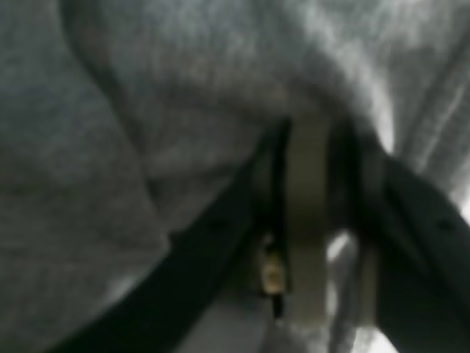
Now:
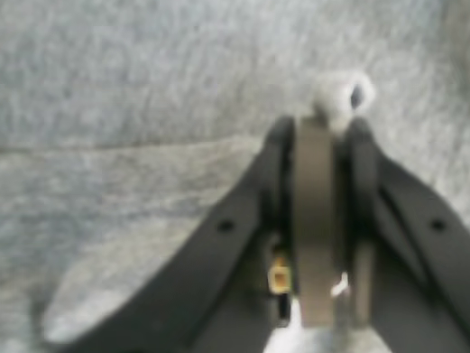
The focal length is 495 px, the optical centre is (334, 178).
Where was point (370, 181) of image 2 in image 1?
on the gripper
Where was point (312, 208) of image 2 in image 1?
moved
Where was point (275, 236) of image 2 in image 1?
on the gripper
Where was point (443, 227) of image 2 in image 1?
on the gripper
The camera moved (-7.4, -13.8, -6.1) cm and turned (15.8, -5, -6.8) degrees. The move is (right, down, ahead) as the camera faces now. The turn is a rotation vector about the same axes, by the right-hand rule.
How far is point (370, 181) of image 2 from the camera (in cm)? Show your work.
Same point in image 1: it moves with the camera, so can't triangulate
Estimated depth ≈ 9.4 cm
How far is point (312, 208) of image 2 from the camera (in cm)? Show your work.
Same point in image 1: it moved, so can't triangulate
Estimated depth ≈ 9.4 cm
